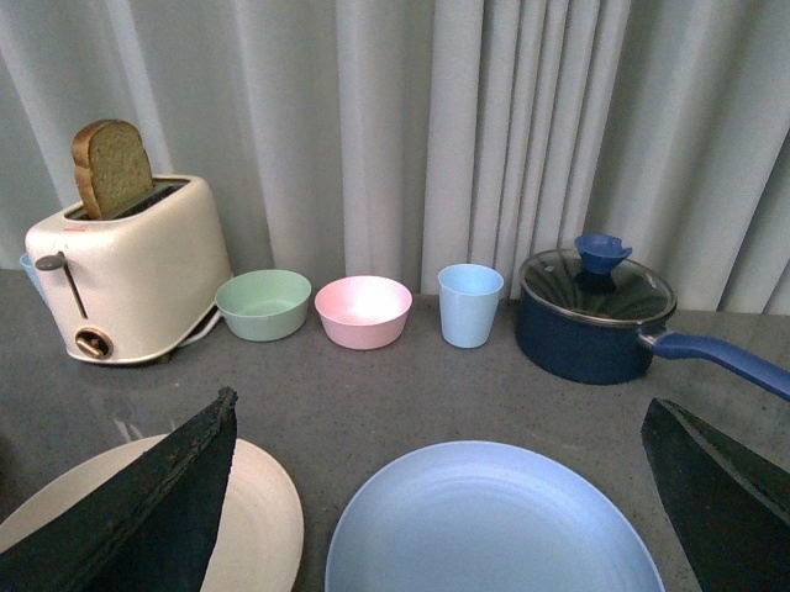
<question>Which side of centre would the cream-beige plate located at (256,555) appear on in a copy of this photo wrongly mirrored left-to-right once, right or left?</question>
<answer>right</answer>
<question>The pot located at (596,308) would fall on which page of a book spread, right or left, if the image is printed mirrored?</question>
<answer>left</answer>
